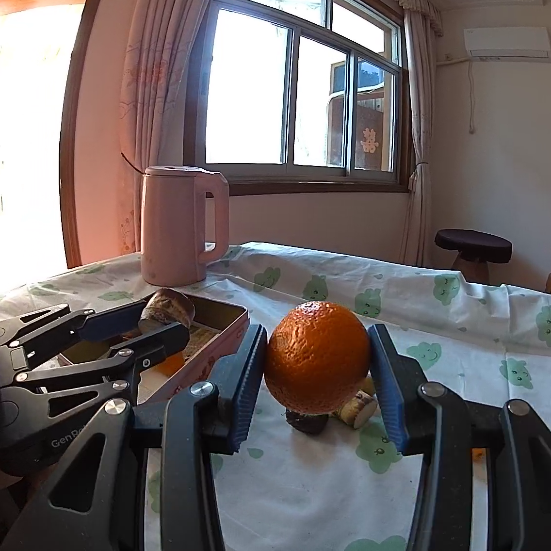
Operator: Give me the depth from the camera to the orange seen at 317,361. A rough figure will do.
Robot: Looks like 4 in.
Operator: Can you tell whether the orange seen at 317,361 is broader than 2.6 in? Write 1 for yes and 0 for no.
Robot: 0
